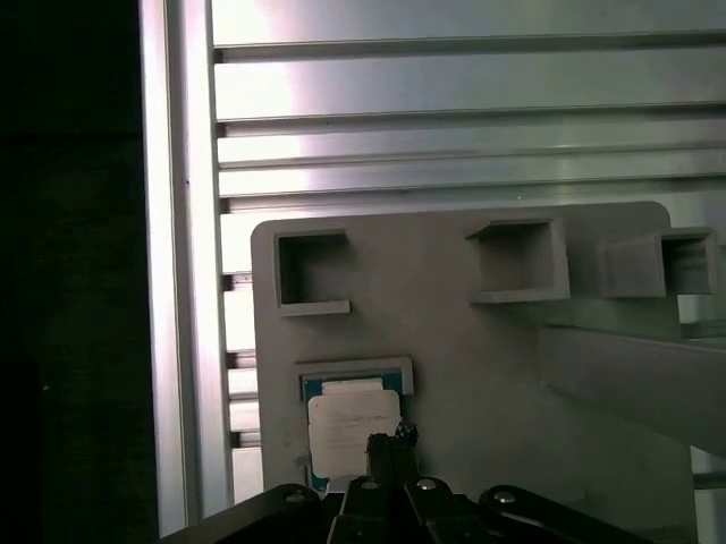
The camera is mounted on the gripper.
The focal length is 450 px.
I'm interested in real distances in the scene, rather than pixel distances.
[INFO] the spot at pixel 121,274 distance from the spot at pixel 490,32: 104 centimetres
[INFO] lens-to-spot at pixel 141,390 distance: 104 centimetres
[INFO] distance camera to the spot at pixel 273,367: 22 centimetres
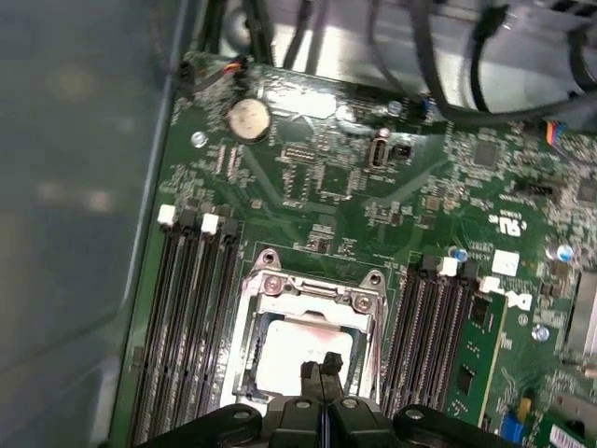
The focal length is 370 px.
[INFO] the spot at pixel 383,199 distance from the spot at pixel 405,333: 7 centimetres
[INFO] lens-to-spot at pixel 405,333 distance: 19 centimetres
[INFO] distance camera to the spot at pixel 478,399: 16 centimetres
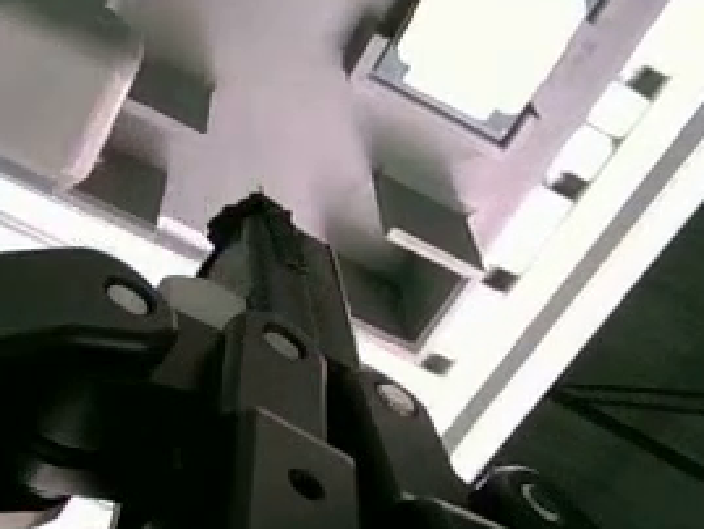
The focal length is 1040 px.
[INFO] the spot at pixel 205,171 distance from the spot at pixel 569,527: 24 centimetres
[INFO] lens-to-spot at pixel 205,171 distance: 34 centimetres
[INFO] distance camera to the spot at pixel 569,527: 12 centimetres
